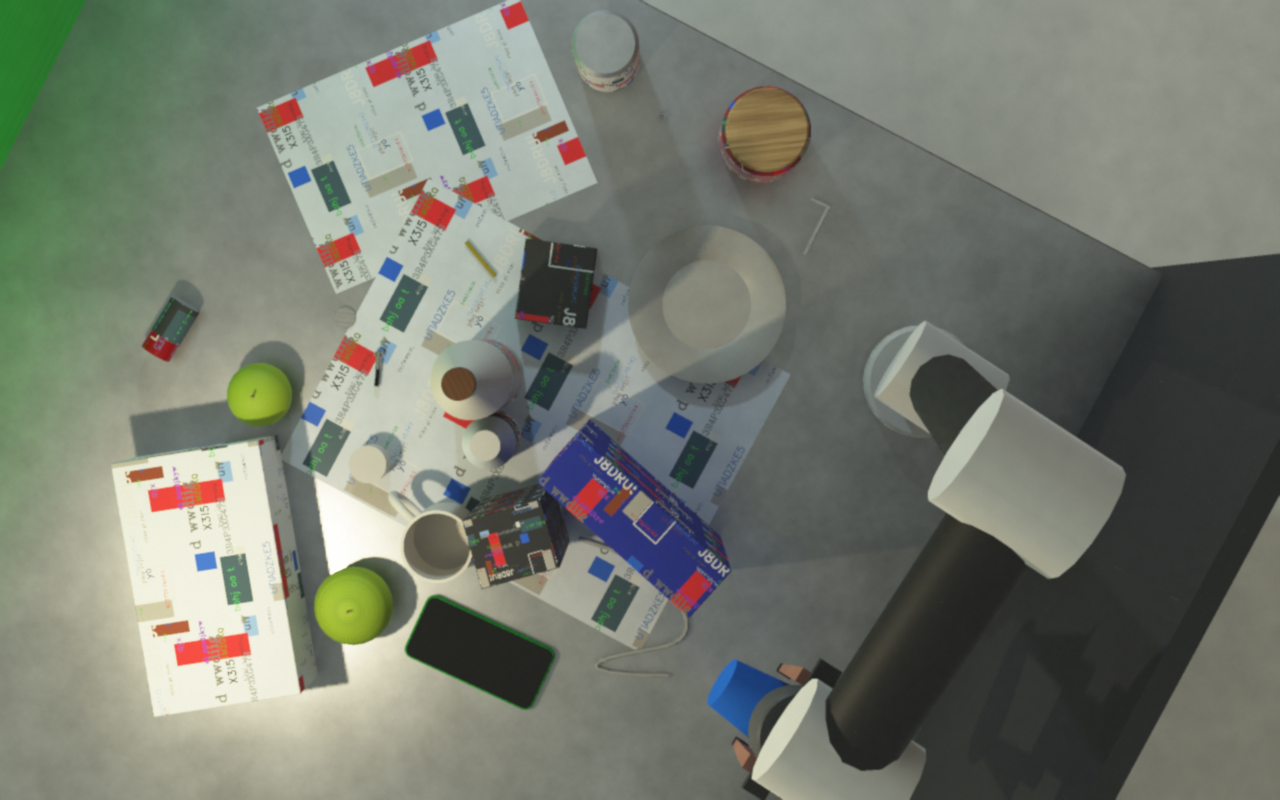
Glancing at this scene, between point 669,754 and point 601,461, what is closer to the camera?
point 601,461

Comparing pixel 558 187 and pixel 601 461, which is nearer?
pixel 601 461

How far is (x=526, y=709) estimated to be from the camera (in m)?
1.996

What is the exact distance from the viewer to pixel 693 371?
77.74 inches

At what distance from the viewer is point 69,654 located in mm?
2005

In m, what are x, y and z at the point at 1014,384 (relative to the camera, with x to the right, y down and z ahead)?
(0.391, -0.016, 1.986)

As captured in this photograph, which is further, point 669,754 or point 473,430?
point 669,754

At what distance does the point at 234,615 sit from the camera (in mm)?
1901

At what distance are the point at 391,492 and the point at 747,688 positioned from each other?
0.472m

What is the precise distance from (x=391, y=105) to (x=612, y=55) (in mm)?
265

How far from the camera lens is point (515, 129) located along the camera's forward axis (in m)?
1.978

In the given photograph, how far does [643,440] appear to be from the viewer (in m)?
1.990

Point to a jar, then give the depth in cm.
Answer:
[764, 134], 185.8 cm

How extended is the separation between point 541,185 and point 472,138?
0.285 feet

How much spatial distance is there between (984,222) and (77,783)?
1123 mm

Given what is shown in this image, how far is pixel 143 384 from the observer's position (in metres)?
1.992

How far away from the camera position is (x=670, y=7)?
2.607 metres

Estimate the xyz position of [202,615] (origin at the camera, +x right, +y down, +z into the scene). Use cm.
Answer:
(-43.8, 21.6, 190.1)
